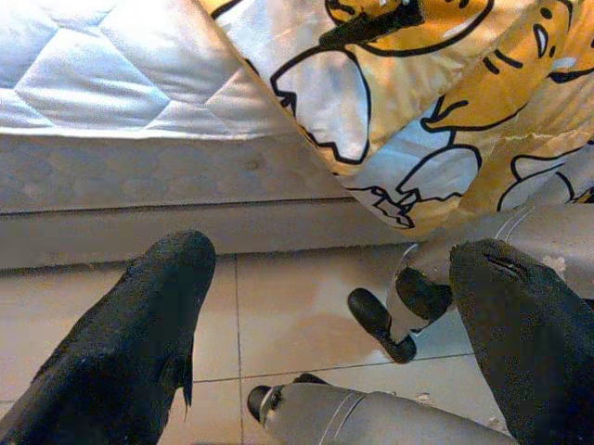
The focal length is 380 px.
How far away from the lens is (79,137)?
0.43 metres

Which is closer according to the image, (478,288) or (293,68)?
(478,288)

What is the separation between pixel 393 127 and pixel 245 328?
556 mm

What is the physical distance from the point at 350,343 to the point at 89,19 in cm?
70.8

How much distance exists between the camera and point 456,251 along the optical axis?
0.10m

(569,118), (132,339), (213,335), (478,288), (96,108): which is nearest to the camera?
(132,339)

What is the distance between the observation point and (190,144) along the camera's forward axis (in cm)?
45.7

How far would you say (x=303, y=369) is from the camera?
0.77 m

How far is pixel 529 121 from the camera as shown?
479mm

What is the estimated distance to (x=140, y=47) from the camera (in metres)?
0.37

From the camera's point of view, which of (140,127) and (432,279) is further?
(432,279)

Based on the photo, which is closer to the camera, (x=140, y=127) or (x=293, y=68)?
(x=293, y=68)

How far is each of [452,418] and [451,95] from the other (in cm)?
31.7

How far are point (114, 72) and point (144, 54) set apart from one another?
3.8 cm

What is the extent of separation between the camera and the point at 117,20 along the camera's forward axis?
0.35 meters

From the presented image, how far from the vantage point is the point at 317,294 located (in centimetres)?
83.5

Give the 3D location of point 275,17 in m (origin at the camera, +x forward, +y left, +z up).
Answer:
(0.327, 0.025, 0.181)

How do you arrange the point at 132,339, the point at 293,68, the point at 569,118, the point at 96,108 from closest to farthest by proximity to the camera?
1. the point at 132,339
2. the point at 293,68
3. the point at 96,108
4. the point at 569,118

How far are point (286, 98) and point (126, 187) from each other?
301mm

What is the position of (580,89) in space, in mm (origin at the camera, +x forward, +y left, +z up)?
(450, -331, 162)

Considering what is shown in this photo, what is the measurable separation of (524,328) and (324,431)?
27.8cm

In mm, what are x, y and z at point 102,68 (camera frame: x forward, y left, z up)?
(374, 203, 157)

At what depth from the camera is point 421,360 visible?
833 millimetres
